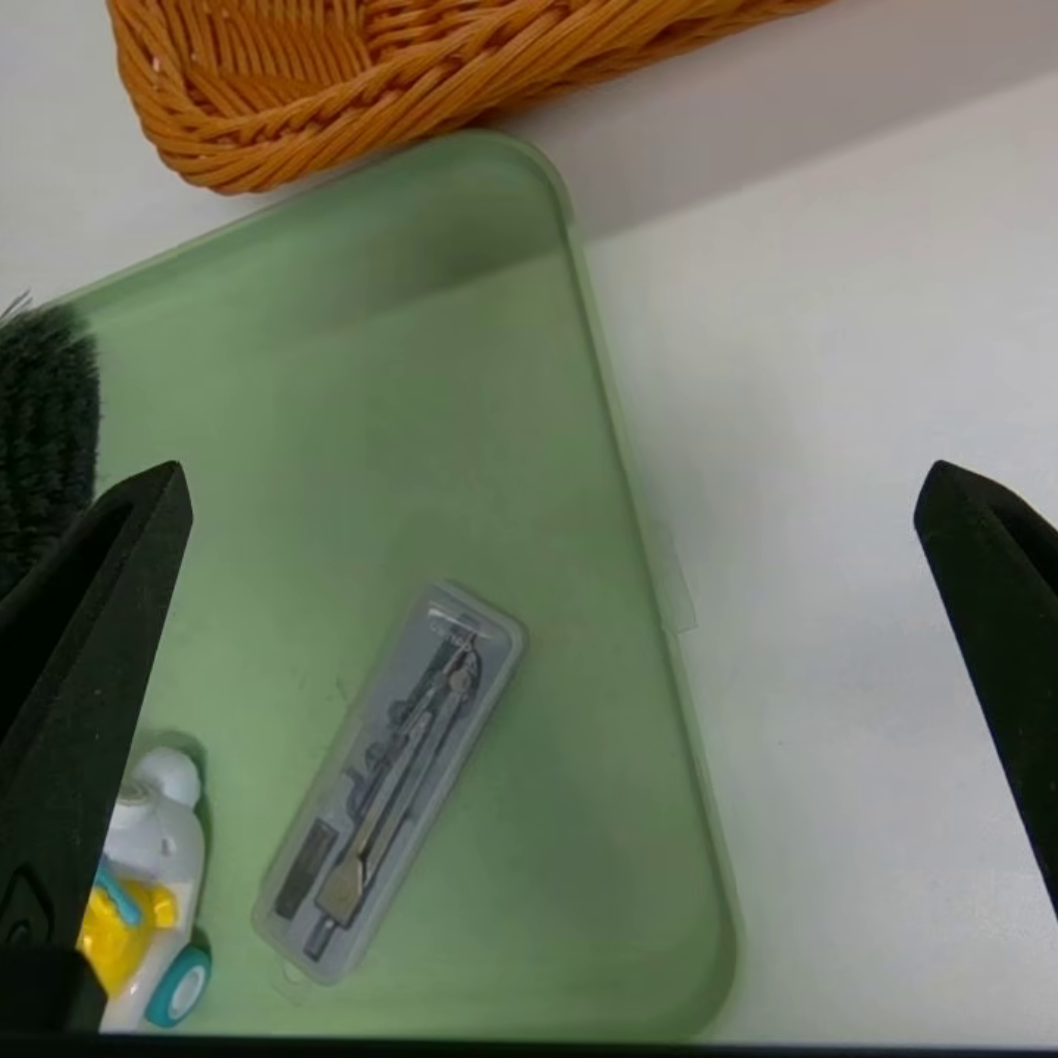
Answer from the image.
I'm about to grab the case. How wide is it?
Around 3.9 cm across.

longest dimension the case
Roughly 12.6 cm.

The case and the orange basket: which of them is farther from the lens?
It would be the case.

